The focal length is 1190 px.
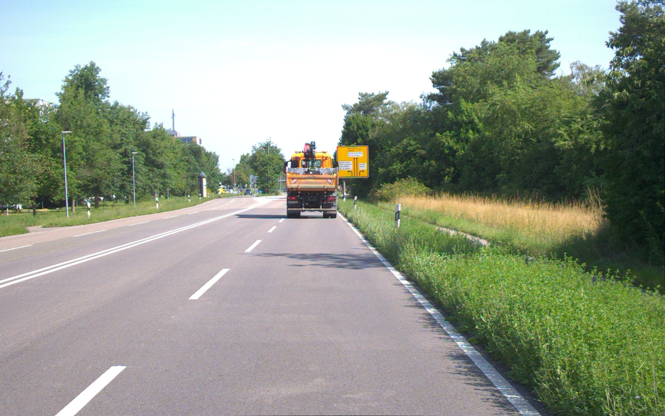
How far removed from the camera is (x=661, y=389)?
6.73 metres

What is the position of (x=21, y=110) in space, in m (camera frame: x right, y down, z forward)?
(-18.87, -5.70, 72.58)

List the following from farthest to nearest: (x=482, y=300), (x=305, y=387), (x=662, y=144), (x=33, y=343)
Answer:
(x=662, y=144) > (x=482, y=300) > (x=33, y=343) > (x=305, y=387)

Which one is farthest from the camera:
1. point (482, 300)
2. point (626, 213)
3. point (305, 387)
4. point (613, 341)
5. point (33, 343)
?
point (626, 213)

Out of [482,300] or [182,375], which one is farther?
[482,300]

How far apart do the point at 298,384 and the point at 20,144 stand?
65.1 metres

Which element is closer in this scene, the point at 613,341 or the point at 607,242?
the point at 613,341

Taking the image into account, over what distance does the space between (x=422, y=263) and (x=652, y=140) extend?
16.0 feet

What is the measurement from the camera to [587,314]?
8.88m

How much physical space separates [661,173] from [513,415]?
14464 mm

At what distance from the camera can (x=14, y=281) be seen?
18.9 m

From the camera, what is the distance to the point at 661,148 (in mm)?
21215

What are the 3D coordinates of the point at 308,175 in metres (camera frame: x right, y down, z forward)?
(-1.03, -1.34, 56.82)

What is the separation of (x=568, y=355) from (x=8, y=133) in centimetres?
6571

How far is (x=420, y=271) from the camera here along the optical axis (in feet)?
65.4

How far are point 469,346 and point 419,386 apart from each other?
2367mm

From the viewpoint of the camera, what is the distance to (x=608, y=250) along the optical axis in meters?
23.5

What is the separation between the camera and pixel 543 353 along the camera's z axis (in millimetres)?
8868

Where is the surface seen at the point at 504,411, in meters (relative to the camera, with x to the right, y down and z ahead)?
(1.19, 1.41, 8.10)

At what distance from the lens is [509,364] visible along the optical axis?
10106 millimetres

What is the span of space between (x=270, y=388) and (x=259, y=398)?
378 mm

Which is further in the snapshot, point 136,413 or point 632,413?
point 136,413

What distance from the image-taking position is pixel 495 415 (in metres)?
7.98
